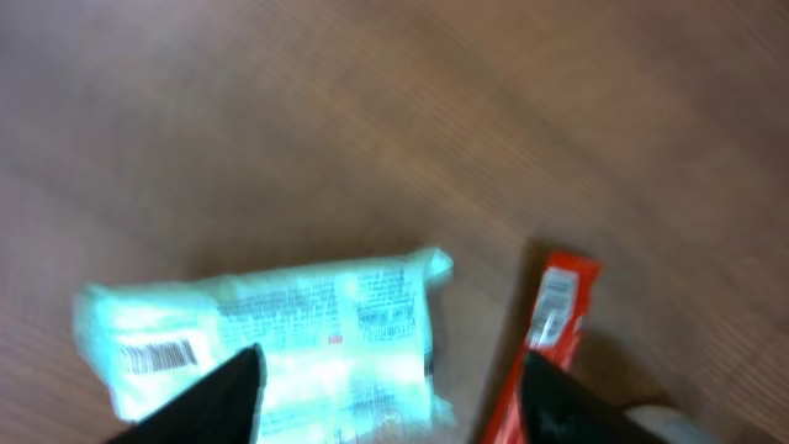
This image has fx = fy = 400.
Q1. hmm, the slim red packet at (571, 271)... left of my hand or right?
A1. Right.

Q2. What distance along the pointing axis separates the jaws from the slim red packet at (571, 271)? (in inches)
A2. 3.1in.

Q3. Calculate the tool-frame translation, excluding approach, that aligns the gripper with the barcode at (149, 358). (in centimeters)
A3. Left by 8.5cm; down by 3.1cm.

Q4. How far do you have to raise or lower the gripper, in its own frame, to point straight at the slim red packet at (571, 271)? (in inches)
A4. Down by 0.8in.

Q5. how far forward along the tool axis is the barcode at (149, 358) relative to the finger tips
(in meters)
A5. 0.035m.

